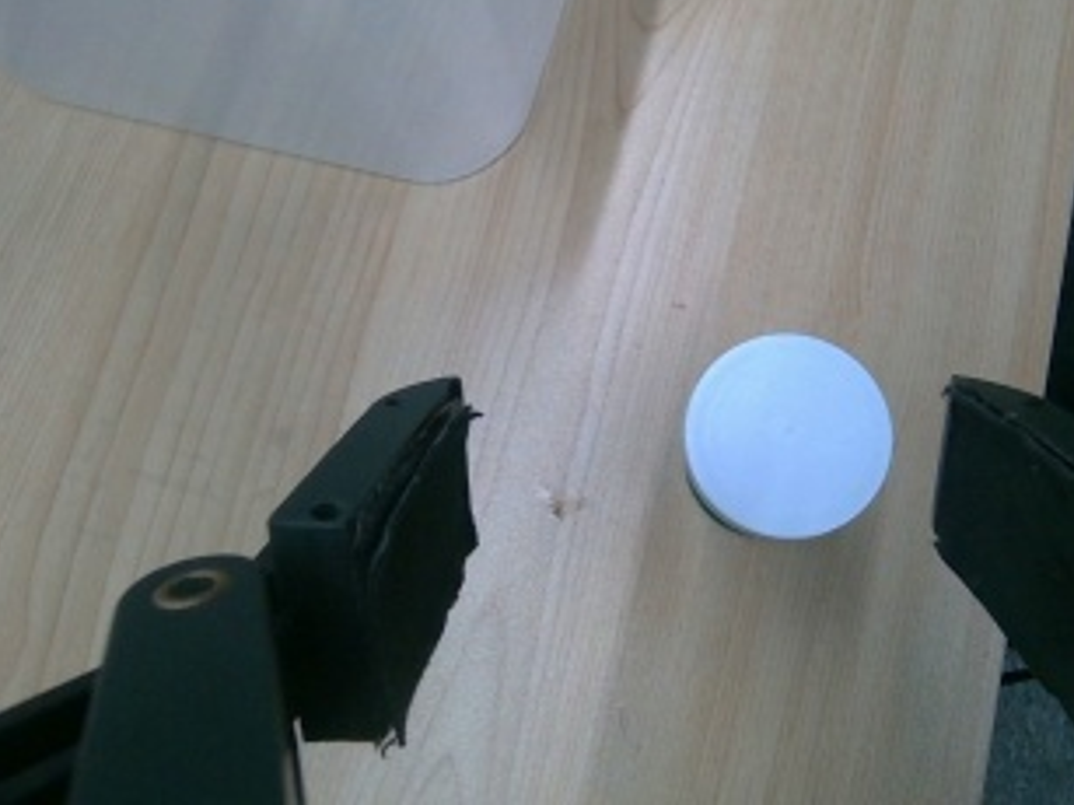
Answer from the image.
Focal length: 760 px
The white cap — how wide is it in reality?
40 mm
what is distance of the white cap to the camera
147 mm from the camera.
